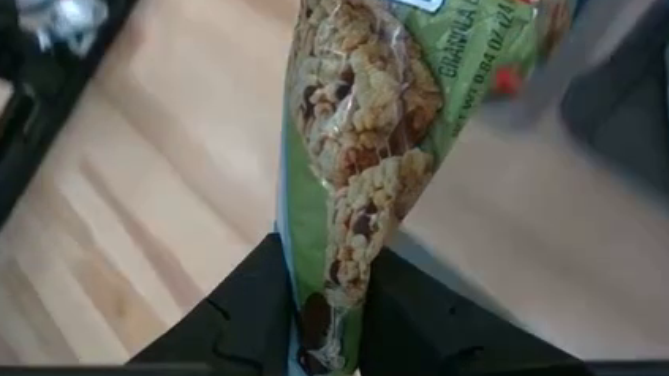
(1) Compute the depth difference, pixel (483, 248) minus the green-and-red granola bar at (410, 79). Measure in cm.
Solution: 22.8 cm
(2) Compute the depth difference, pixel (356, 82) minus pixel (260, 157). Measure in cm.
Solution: -30.1 cm
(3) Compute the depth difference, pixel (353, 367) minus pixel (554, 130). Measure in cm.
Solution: -20.7 cm
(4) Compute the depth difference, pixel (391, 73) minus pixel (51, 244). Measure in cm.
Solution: -38.1 cm
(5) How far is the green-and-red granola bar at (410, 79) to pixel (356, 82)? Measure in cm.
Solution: 0.8 cm
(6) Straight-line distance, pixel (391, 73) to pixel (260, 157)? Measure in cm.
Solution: 30.7 cm
